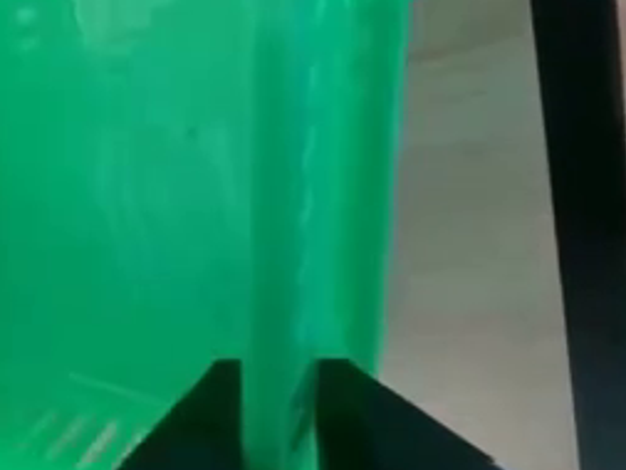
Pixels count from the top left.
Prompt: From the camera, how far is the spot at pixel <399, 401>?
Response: The spot at pixel <399, 401> sits about 9 centimetres away.

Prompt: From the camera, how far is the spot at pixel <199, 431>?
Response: The spot at pixel <199, 431> sits about 8 centimetres away.

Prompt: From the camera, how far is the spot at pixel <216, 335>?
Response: The spot at pixel <216, 335> sits about 19 centimetres away.

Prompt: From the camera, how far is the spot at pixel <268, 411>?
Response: The spot at pixel <268, 411> sits about 9 centimetres away.

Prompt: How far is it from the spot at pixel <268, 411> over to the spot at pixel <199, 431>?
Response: Best guess: 2 centimetres.

